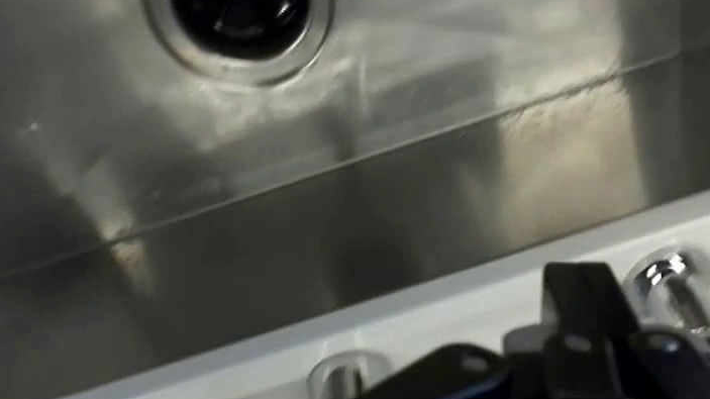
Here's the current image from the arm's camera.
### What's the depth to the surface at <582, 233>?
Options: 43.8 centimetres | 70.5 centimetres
43.8 centimetres

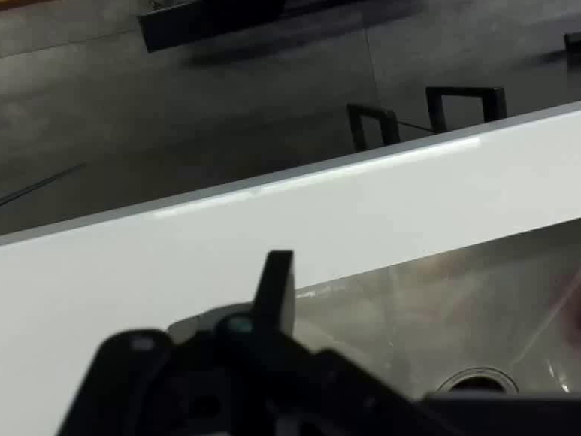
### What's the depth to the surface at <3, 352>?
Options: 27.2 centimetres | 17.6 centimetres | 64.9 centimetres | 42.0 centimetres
42.0 centimetres

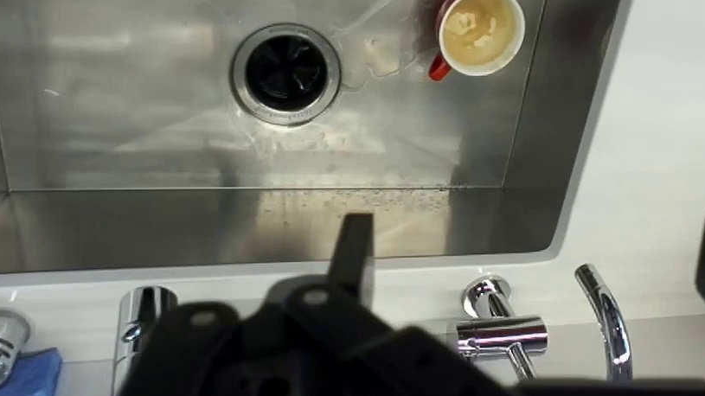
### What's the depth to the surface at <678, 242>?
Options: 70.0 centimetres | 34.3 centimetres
70.0 centimetres

